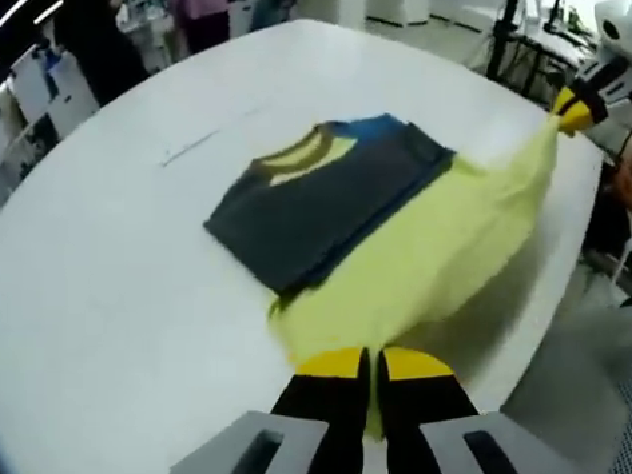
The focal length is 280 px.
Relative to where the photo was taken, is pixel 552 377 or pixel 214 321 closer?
pixel 552 377

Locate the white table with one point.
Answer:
(106, 301)

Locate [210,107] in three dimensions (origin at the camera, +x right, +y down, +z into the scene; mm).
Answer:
(-236, -267, 533)

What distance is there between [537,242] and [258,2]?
2.52m

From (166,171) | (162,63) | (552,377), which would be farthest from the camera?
(162,63)

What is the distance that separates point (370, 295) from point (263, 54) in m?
0.75

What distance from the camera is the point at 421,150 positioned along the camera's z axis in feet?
1.24

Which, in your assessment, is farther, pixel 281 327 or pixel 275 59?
pixel 275 59

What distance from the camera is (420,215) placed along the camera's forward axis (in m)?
0.31

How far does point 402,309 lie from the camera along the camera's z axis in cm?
13.1

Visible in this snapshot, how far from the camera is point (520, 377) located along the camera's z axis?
0.667 ft

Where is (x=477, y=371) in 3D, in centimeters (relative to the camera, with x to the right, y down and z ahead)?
(14.8, 13.3, 21.7)

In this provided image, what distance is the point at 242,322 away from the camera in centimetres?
27.6

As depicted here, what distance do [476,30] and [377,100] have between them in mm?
4676

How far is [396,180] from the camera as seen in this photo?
1.155 ft

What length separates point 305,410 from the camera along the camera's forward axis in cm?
7.3

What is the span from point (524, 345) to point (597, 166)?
1.520 ft

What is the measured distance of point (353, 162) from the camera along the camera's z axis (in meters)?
0.38
